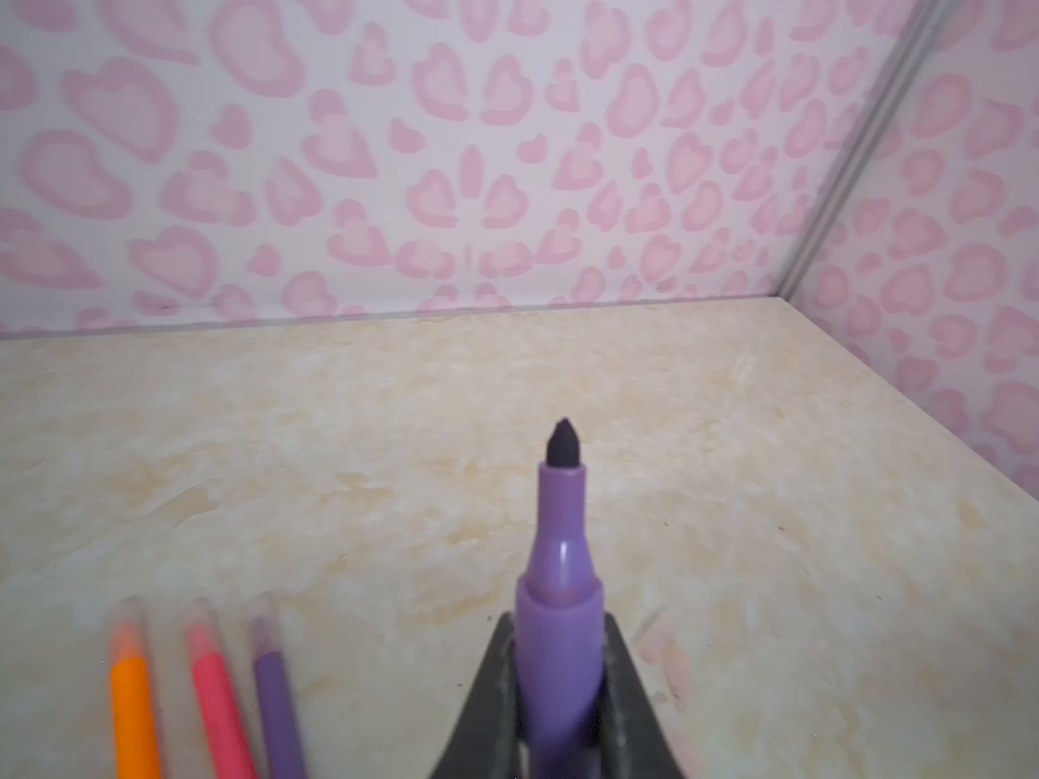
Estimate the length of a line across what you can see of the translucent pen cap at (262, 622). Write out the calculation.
True size ~ 3.5 cm
Endpoints: (258, 596), (267, 653)
Apparent size = sqrt((267 - 258)**2 + (653 - 596)**2) = 58 px
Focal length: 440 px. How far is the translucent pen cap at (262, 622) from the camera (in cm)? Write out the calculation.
Depth = focal length * true size / apparent size = 440 * 3.5 / 58 = 26.6 cm
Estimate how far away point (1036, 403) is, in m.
0.549
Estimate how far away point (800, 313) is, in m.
0.763
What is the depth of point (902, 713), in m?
0.312
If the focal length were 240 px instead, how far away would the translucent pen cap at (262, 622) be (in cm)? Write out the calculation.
Depth = focal length * true size / apparent size = 240 * 3.5 / 58 = 14.5 cm
